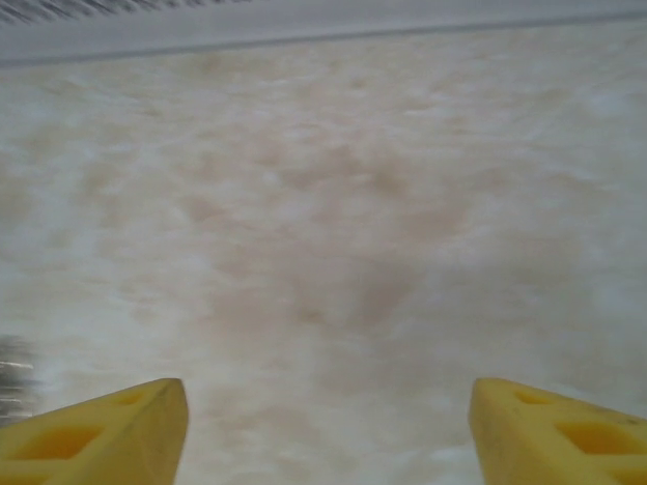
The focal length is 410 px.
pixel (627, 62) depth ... 38.6 centimetres.
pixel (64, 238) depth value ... 36.5 centimetres.
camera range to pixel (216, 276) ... 31.9 centimetres.
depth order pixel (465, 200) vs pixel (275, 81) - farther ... Pixel (275, 81).
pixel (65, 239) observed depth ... 36.4 centimetres.
